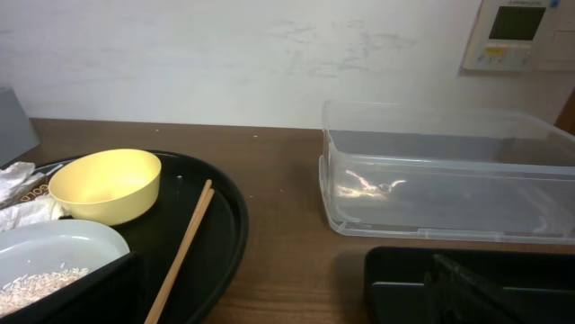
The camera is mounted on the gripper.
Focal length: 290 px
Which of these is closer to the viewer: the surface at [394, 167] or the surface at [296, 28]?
The surface at [394, 167]
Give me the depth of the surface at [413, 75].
56.5cm
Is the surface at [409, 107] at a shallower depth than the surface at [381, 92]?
Yes
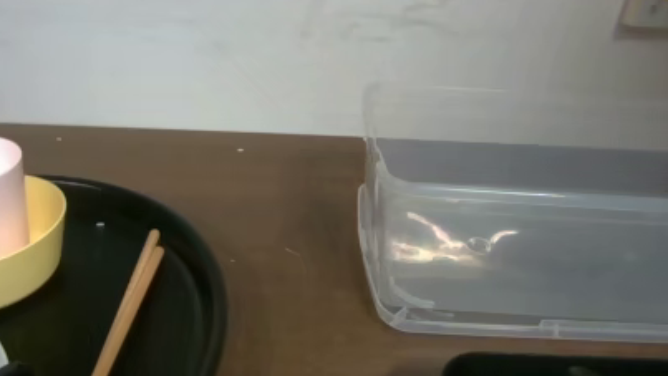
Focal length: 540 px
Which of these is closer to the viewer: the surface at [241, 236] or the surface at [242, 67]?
The surface at [241, 236]
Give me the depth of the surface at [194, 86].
58.9cm
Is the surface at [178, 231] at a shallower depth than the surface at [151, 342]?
No
